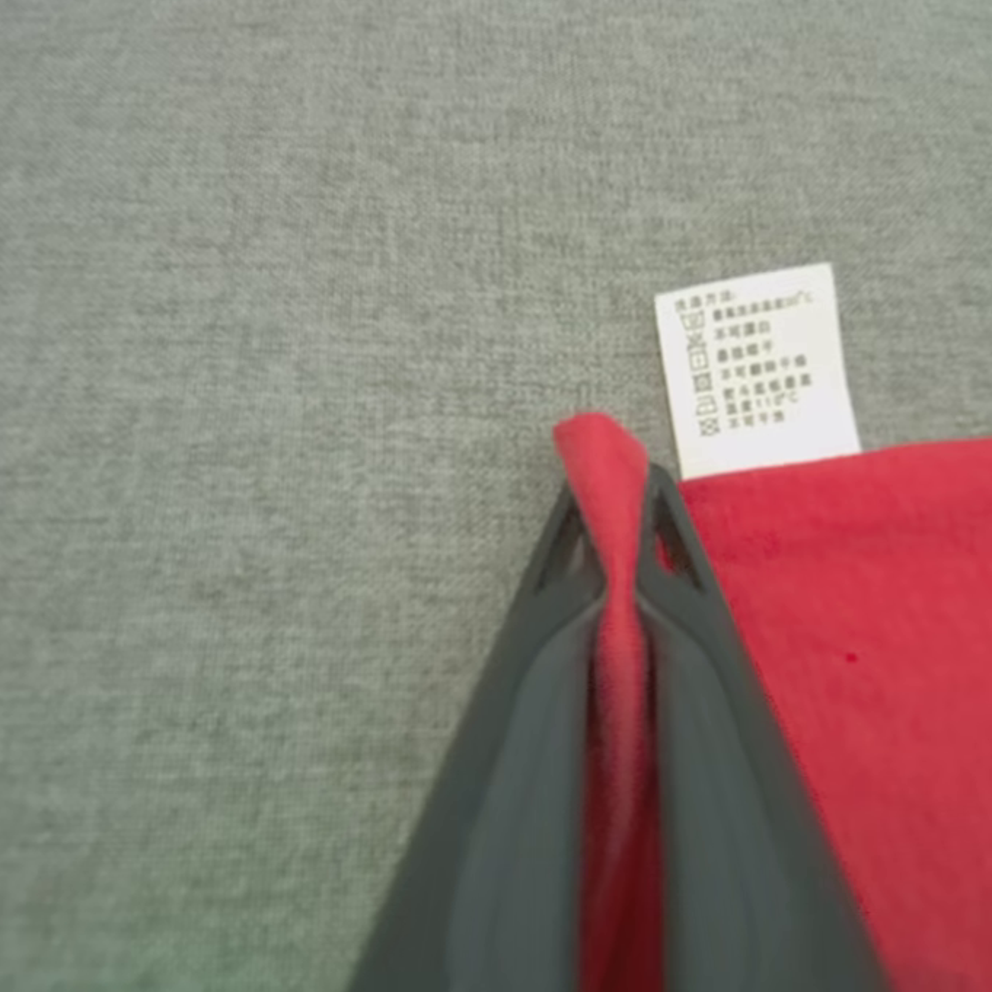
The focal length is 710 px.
Give me the width of the care label, please.
(1) 4.9 cm (2) 1.3 cm (3) 2.5 cm
3
Guess how far the care label is from the lens.
(1) 9.7 cm (2) 1.3 cm (3) 5.0 cm (4) 2.6 cm
1
